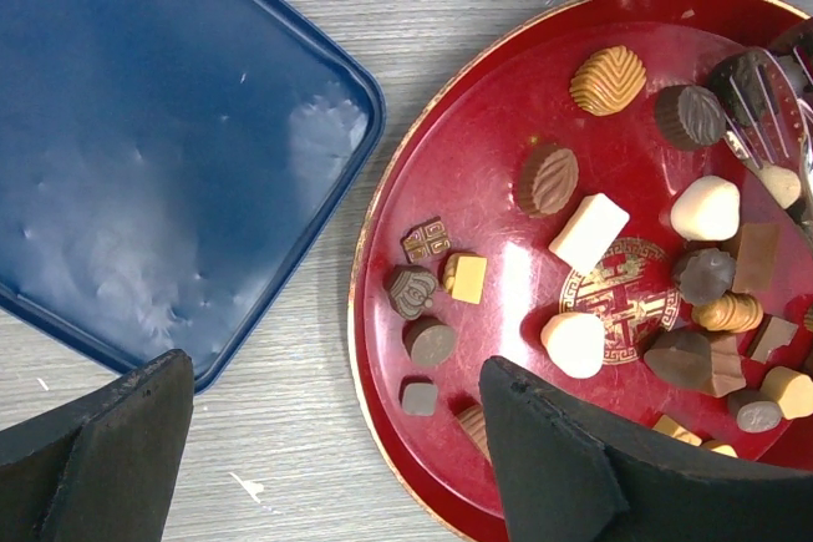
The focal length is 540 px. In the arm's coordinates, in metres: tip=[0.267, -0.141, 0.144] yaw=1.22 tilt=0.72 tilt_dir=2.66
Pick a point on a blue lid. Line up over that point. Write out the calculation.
Blue lid: pixel (113, 150)
Spot straight below the gripper: (308, 296)
Offset right in the image ≈ -0.091 m
Offset up in the image ≈ 0.072 m
Image right, in the arm's axes = (cos(yaw), sin(yaw)) = (cos(1.22), sin(1.22)) = (0.344, 0.939)
Image up, in the arm's axes = (-sin(yaw), cos(yaw)) = (-0.939, 0.344)
Move = offset right · image right + offset up · image up = -0.091 · (0.344, 0.939) + 0.072 · (-0.939, 0.344) = (-0.099, -0.061) m
Goal = tip + move = (0.267, -0.141) + (-0.099, -0.061) = (0.168, -0.202) m
Distance to move = √((-0.099)² + (-0.061)²) = 0.116 m
Lined up before the move (within 0.02 m)? 0.116 ≥ 0.02, so no
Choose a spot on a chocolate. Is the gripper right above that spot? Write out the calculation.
Chocolate: pixel (547, 186)
Spot straight below the gripper: (308, 296)
Offset right in the image ≈ 0.114 m
Offset up in the image ≈ 0.056 m
Image right, in the arm's axes = (cos(yaw), sin(yaw)) = (cos(1.22), sin(1.22)) = (0.344, 0.939)
Image up, in the arm's axes = (-sin(yaw), cos(yaw)) = (-0.939, 0.344)
Move = offset right · image right + offset up · image up = 0.114 · (0.344, 0.939) + 0.056 · (-0.939, 0.344) = (-0.013, 0.126) m
Goal = tip + move = (0.267, -0.141) + (-0.013, 0.126) = (0.254, -0.015) m
Distance to move = √((-0.013)² + 0.126²) = 0.127 m
Lined up (within 0.02 m)? 0.127 ≥ 0.02, so no
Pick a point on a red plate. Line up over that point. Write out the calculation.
Red plate: pixel (503, 109)
Spot straight below the gripper: (308, 296)
Offset right in the image ≈ 0.096 m
Offset up in the image ≈ 0.094 m
Image right, in the arm's axes = (cos(yaw), sin(yaw)) = (cos(1.22), sin(1.22)) = (0.344, 0.939)
Image up, in the arm's axes = (-sin(yaw), cos(yaw)) = (-0.939, 0.344)
Move = offset right · image right + offset up · image up = 0.096 · (0.344, 0.939) + 0.094 · (-0.939, 0.344) = (-0.055, 0.122) m
Goal = tip + move = (0.267, -0.141) + (-0.055, 0.122) = (0.212, -0.019) m
Distance to move = √((-0.055)² + 0.122²) = 0.134 m
Lined up before the move (within 0.02 m)? 0.134 ≥ 0.02, so no
